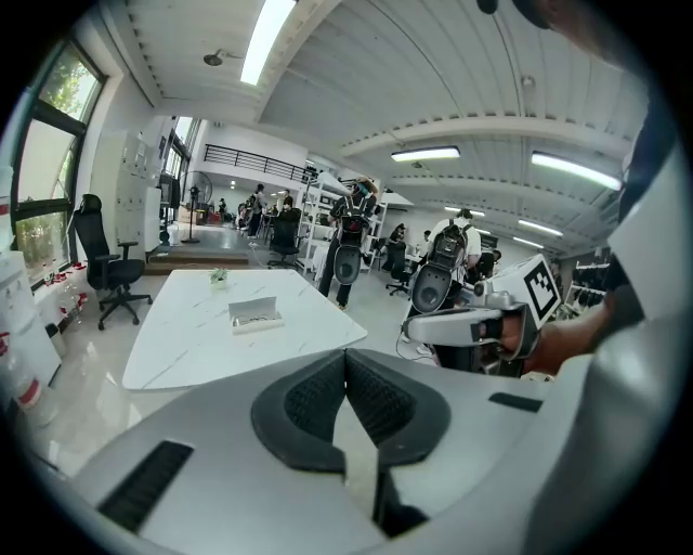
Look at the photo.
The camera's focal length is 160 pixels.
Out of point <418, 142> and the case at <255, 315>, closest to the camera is the case at <255, 315>.
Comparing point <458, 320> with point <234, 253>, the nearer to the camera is point <458, 320>.
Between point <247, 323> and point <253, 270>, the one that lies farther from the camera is point <253, 270>.
